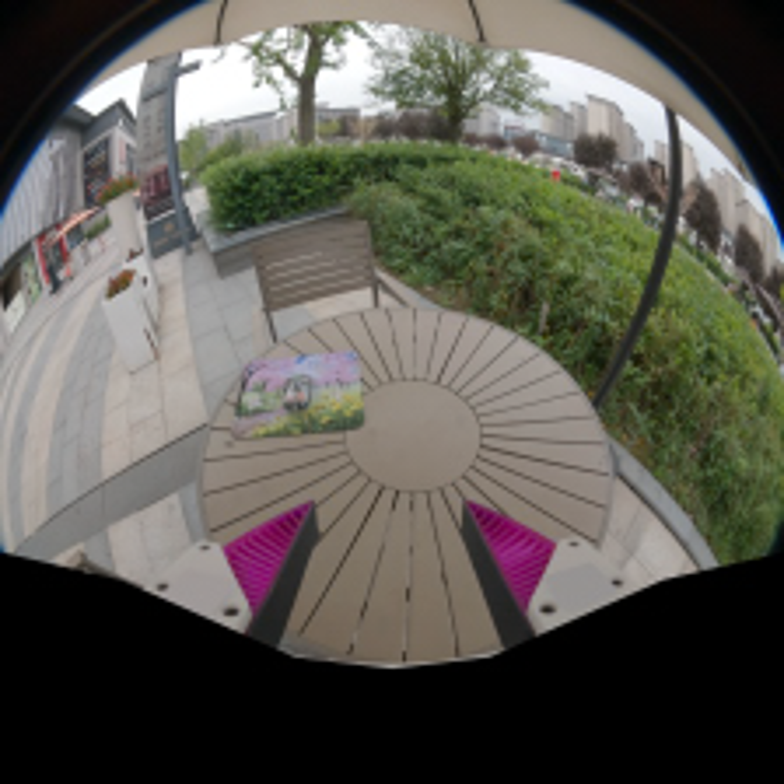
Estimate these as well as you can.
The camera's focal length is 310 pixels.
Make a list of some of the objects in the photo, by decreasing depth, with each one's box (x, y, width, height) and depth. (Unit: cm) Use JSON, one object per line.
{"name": "green hedge", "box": [200, 144, 286, 87], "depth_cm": 252.4}
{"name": "brown slatted chair", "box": [256, 217, 122, 126], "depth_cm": 116.7}
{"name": "colorful mouse pad", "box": [231, 354, 133, 84], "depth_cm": 60.1}

